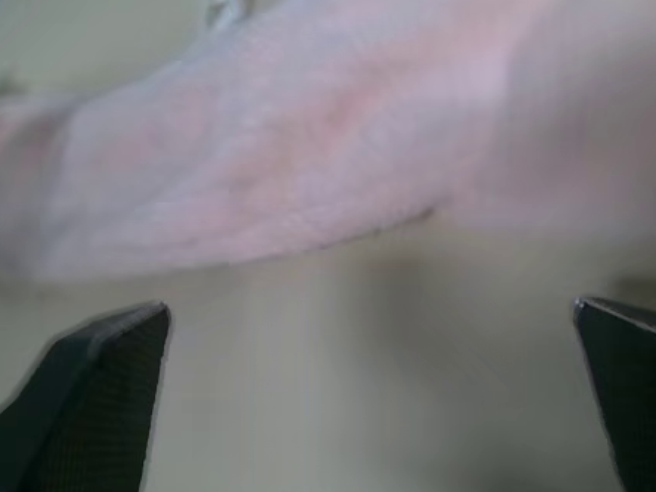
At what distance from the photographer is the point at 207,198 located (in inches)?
7.47

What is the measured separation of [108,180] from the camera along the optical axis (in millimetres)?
228

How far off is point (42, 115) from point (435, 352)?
214 millimetres

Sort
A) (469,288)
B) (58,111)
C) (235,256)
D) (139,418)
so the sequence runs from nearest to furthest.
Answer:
(139,418), (469,288), (235,256), (58,111)

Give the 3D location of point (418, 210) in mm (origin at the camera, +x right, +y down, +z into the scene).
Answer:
(23, -9, 152)

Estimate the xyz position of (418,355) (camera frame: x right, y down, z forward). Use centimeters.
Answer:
(2.1, 2.5, 13.4)

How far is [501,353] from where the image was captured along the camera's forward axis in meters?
0.120

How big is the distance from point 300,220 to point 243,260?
0.082 feet

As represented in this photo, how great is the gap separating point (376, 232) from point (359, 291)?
16mm

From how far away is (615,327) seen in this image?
0.287 feet

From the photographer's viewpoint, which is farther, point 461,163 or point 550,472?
point 461,163

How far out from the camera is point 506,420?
11.4cm

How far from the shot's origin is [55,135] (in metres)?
0.252

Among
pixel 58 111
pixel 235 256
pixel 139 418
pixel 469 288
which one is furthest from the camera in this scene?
pixel 58 111

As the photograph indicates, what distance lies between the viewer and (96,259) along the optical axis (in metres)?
0.233

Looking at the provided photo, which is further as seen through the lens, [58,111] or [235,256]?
[58,111]

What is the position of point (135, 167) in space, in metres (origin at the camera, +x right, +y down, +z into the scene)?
(-0.073, -0.029, 0.219)

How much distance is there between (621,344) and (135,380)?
0.234 ft

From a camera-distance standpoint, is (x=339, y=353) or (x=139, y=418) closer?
(x=139, y=418)

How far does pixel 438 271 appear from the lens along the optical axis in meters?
0.139

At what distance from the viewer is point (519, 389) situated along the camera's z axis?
0.375ft

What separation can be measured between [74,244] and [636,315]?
0.218m

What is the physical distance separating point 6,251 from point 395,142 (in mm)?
209
